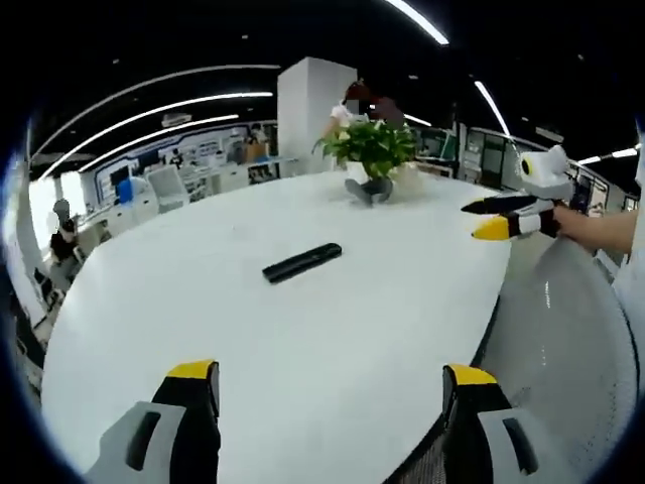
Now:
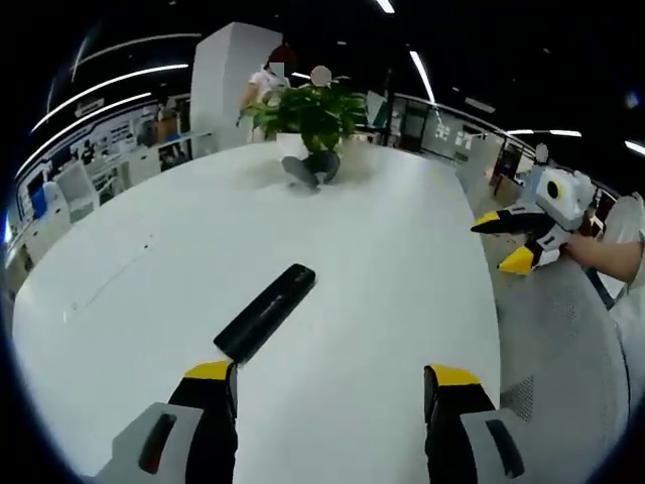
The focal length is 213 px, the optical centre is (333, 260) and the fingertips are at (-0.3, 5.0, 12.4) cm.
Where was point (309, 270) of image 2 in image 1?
[339, 247]
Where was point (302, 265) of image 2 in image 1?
[335, 244]
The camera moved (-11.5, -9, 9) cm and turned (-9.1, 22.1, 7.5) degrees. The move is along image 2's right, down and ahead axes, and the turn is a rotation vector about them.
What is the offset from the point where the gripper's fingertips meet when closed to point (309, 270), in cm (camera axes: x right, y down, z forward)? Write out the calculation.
In image 1: (339, 247)
Lens distortion: small
Corrected for the turn = (339, 247) rotated by (9.1, -22.1, -7.5) degrees = (248, 215)
Disparity in x = 248 - 309 = -61 px
Pixels from centre = 248 - 333 = -85 px
Depth = (focal length * move right - pixels from centre * move ahead) / disparity = (213 * (-11.5) - (-85) * 9) / (-61) = (-2449.5 - (-765)) / (-61) = -1684.5 / (-61) = 27.6 cm
Right of the camera = (x - centre x) * depth / focal length = (309 - 333) * 27.6 / 213 = -3.1 cm
Down from the camera = (y - centre y) * depth / focal length = (270 - 260) * 27.6 / 213 = 1.3 cm
Offset = (right, down, depth) - fingertips = (-3.1, 1.3, 27.6) - (-0.3, 5.0, 12.4) = (-2.8, -3.7, 15.2) cm
Between the fingers? no
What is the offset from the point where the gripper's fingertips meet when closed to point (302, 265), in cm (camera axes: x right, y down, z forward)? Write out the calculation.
In image 1: (335, 244)
Lens distortion: small
Corrected for the turn = (335, 244) rotated by (9.1, -22.1, -7.5) degrees = (243, 212)
Disparity in x = 243 - 302 = -59 px
Pixels from centre = 243 - 333 = -90 px
Depth = (focal length * move right - pixels from centre * move ahead) / disparity = (213 * (-11.5) - (-90) * 9) / (-59) = (-2449.5 - (-810)) / (-59) = -1639.5 / (-59) = 27.8 cm
Right of the camera = (x - centre x) * depth / focal length = (302 - 333) * 27.8 / 213 = -4.0 cm
Down from the camera = (y - centre y) * depth / focal length = (265 - 260) * 27.8 / 213 = 0.7 cm
Offset = (right, down, depth) - fingertips = (-4.0, 0.7, 27.8) - (-0.3, 5.0, 12.4) = (-3.7, -4.3, 15.4) cm
Between the fingers? no
